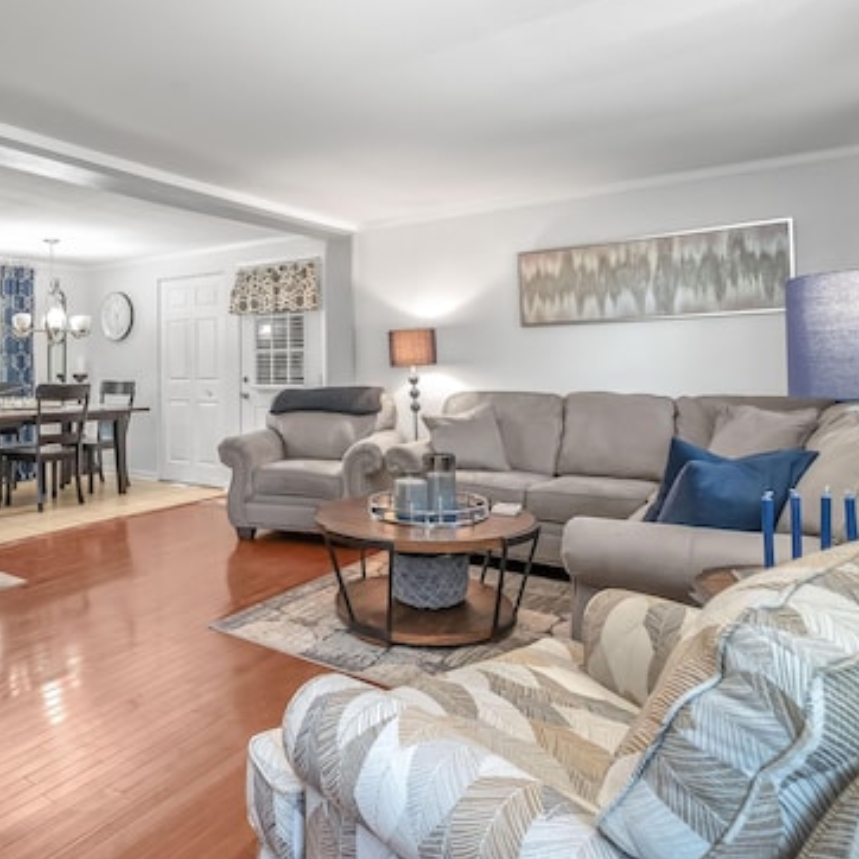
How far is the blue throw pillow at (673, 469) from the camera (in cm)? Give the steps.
Endpoints: (644, 521), (714, 453)
True span ≈ 31.5 cm
Apparent span = √((714 − 644)² + (521 − 453)²) = 98 px
Focal length ≈ 720 px
Distance = focal length × true span ÷ apparent span = 720 × 31.5 ÷ 98 = 231.4 cm
